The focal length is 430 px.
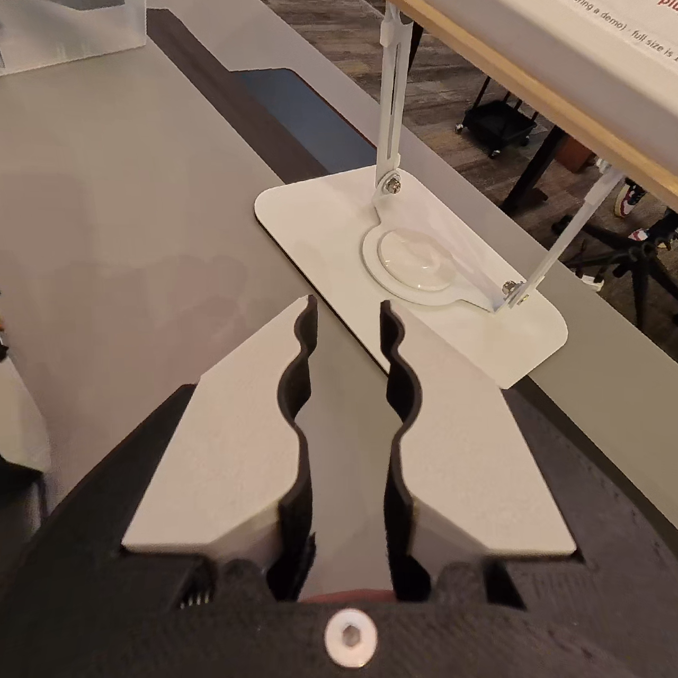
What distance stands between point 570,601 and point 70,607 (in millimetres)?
66

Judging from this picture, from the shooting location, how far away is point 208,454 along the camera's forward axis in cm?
7.8

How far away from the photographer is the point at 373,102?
47.5 centimetres

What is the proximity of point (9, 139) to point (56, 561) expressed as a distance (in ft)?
1.153

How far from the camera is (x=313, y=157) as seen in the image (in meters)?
0.383

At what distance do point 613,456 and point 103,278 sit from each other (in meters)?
0.336

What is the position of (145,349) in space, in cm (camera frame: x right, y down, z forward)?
(-10.6, 0.6, 23.6)

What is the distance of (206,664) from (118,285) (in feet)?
0.815

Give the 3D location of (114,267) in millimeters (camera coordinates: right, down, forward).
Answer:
(-137, -43, 263)

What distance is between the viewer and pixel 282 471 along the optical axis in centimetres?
7.5

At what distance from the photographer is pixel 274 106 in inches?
16.40

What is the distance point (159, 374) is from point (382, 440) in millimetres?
126

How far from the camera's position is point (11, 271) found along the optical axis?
0.244 meters

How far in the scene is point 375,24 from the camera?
2884mm

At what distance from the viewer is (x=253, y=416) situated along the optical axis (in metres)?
0.086

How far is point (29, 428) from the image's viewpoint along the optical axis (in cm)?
16.4

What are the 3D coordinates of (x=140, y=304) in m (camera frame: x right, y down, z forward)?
(-0.116, -0.020, 0.252)
